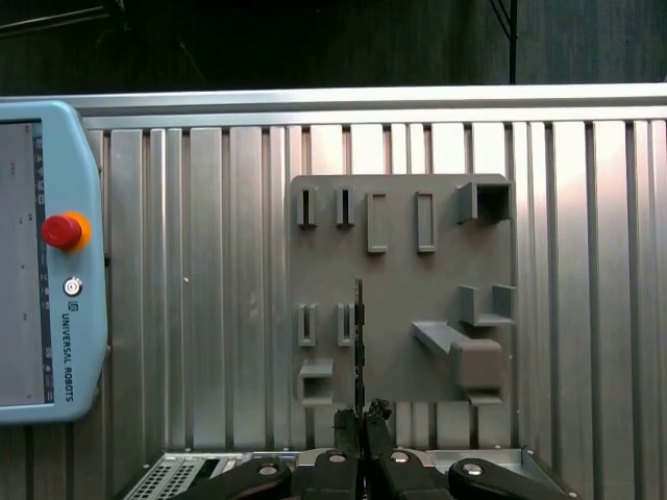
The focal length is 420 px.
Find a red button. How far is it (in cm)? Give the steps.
Pixel: (60, 229)
Opposite edges: (56, 247), (66, 215)
Size in pixels = √((66 - 56)² + (247 - 215)²) = 34 px
True size ≈ 2.9 cm
Distance = focal length · true size / size in pixels = 420 · 2.9 / 34 = 35.8 cm
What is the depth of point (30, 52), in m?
1.234
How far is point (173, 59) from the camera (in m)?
1.233
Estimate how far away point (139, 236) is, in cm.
40.2
